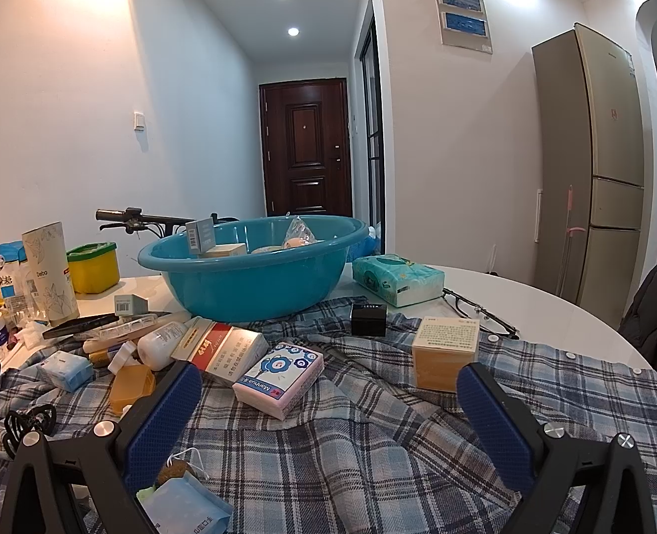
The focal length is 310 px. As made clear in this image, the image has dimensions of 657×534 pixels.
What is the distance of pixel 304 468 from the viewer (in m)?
0.17

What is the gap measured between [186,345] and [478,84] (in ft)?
5.83

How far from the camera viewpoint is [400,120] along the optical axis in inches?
55.25

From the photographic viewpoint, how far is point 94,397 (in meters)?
0.22

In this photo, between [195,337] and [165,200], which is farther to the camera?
[165,200]

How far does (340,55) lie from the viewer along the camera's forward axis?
3.25m

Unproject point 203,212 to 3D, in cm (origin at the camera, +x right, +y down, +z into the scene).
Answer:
(-88.6, -39.0, 203.2)

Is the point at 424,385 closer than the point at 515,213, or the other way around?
the point at 424,385

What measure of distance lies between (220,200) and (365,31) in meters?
1.94

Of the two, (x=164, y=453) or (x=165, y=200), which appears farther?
(x=165, y=200)

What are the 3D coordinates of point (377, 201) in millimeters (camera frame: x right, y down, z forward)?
(453, -615, 2797)

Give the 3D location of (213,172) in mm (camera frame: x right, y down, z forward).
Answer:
(-899, -745, 2199)

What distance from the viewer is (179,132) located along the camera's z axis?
63.20 inches

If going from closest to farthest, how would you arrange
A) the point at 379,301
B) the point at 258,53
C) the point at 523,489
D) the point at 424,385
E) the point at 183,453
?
the point at 523,489
the point at 183,453
the point at 424,385
the point at 379,301
the point at 258,53

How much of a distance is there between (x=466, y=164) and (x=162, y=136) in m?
1.67

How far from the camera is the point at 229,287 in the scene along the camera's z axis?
1.063 ft

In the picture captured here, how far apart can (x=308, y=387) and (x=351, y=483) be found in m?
0.11

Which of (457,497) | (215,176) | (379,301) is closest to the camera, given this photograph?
(457,497)

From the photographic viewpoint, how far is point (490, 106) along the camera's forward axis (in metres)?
1.35

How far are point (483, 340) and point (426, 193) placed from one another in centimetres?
134.5

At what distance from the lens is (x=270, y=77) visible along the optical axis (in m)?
3.56

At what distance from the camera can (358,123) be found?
3.17 m

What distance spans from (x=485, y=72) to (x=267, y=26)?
2196 mm
